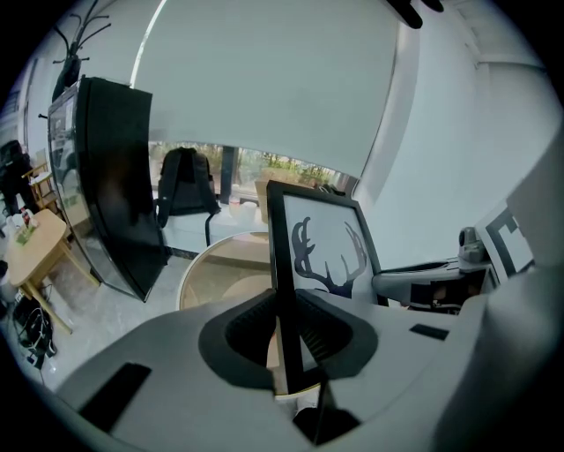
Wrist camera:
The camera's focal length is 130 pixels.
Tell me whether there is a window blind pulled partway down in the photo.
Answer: Yes, there is.
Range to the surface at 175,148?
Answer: 22.5 inches
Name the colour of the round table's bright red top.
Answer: The round table's top isn't bright red; it is a pale beige colour.
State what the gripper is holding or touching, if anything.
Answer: A black-framed picture with antlers
